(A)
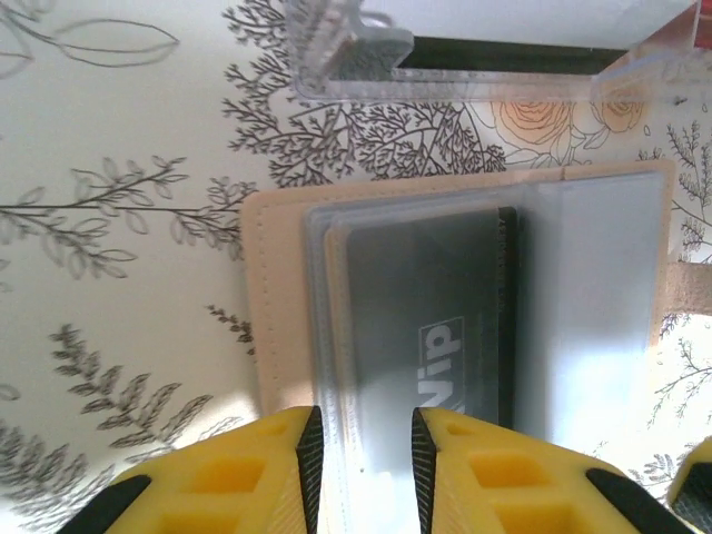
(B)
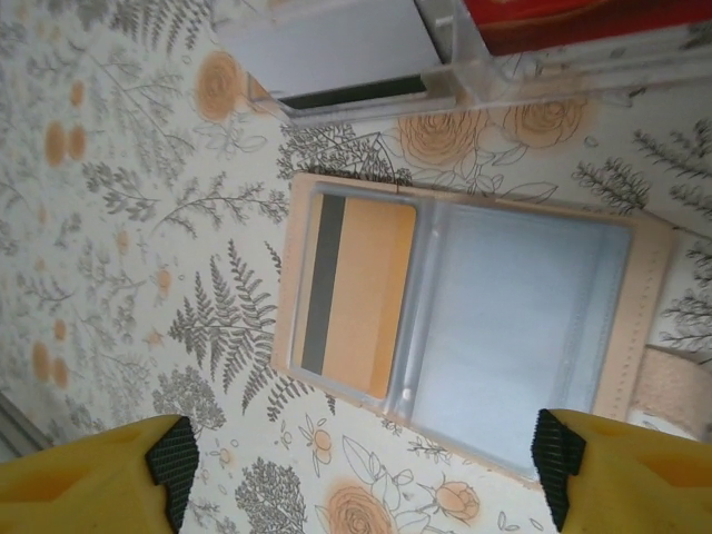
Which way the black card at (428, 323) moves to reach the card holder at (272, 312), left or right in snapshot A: left.
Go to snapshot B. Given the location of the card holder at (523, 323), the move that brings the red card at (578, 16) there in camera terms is 0.4 inches left, 3.9 inches down and 0.9 inches forward.
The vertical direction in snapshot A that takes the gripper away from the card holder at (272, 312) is down.
